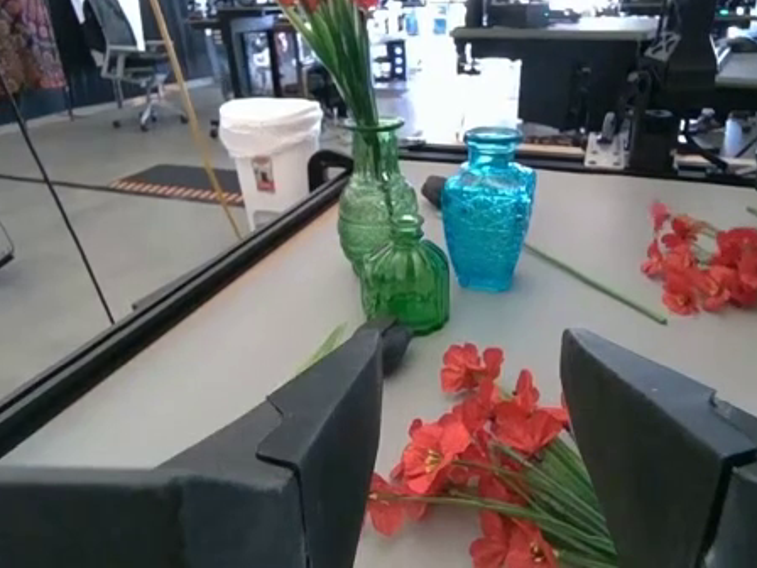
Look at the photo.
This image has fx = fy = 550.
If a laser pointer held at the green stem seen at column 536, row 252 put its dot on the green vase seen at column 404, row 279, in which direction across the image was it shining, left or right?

Left.

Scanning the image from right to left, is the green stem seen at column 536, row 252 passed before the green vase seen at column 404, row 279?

Yes.

